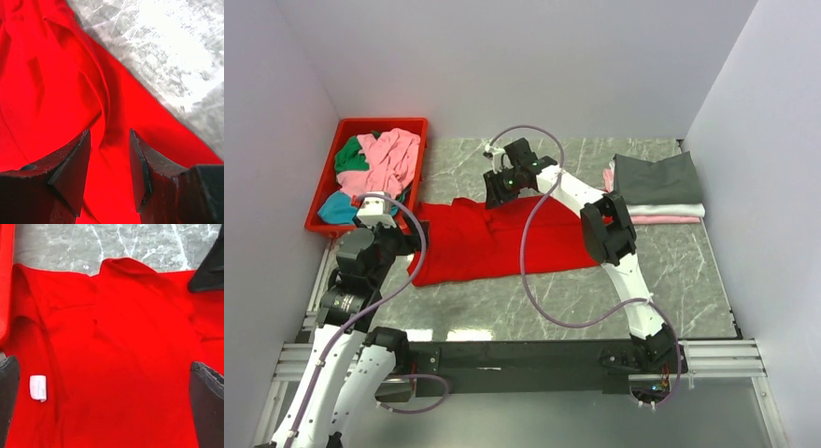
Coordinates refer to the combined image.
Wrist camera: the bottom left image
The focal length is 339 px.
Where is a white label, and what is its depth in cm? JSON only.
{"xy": [38, 388], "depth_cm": 35.8}
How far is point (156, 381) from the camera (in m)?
0.39
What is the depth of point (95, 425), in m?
0.36
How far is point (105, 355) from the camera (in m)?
0.39
